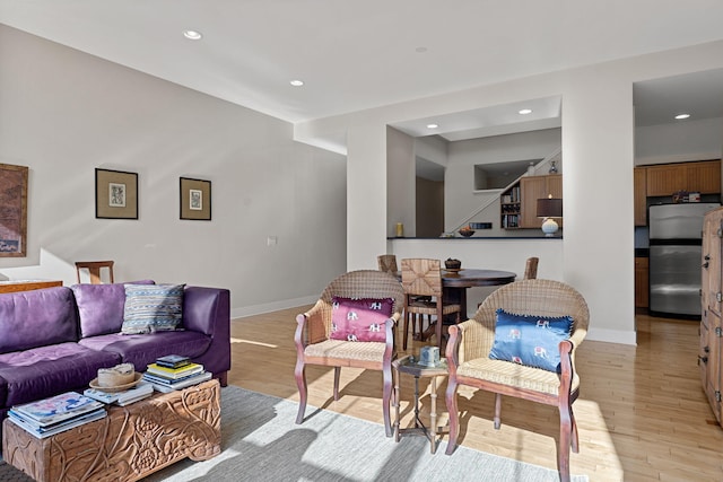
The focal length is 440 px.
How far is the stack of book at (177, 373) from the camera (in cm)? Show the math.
Edge pixels: (143, 379), (203, 366)
Actual size ≈ 30.9 cm
Apparent size = √((203 − 143)² + (379 − 366)²) = 61 px
Depth = focal length × actual size / apparent size = 440 × 30.9 / 61 = 222.9 cm
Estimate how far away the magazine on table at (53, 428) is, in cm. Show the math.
Edge pixels: (7, 418), (106, 416)
Actual size ≈ 39.2 cm
Apparent size = √((106 − 7)² + (418 − 416)²) = 99 px
Depth = focal length × actual size / apparent size = 440 × 39.2 / 99 = 174.2 cm
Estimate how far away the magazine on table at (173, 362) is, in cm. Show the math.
Edge pixels: (155, 361), (190, 361)
Actual size ≈ 18.0 cm
Apparent size = 190 − 155 = 35 px
Depth = focal length × actual size / apparent size = 440 × 18.0 / 35 = 226.3 cm
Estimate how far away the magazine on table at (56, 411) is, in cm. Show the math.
Edge pixels: (8, 413), (103, 405)
Actual size ≈ 39.0 cm
Apparent size = √((103 − 8)² + (413 − 405)²) = 95 px
Depth = focal length × actual size / apparent size = 440 × 39.0 / 95 = 180.6 cm
